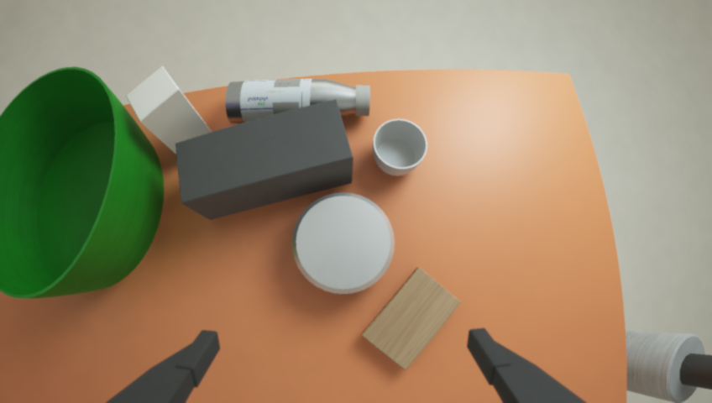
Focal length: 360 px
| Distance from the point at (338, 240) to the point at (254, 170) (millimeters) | 87 |
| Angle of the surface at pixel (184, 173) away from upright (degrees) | 90 |
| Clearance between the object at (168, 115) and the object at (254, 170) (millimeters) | 19 |
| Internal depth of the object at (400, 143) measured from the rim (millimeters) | 32 |
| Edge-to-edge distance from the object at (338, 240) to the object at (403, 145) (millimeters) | 34 |
